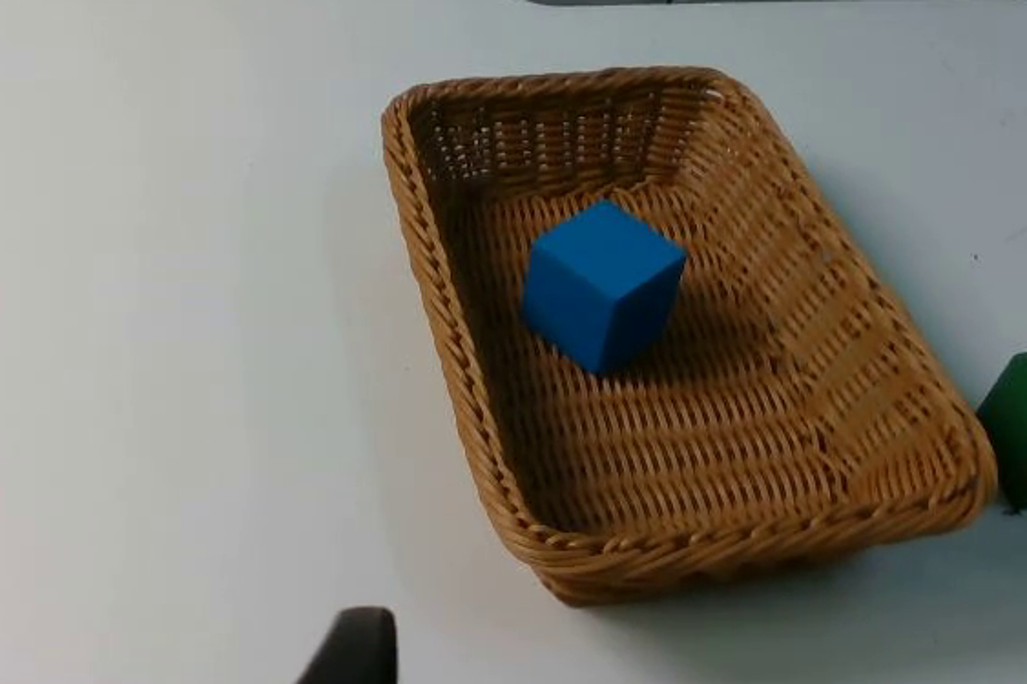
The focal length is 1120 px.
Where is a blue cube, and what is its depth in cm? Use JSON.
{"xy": [602, 272], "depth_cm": 49.3}
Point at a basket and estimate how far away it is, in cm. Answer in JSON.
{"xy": [790, 427], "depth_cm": 50.9}
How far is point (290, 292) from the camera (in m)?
0.566
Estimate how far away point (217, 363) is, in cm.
52.9
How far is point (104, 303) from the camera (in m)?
0.552
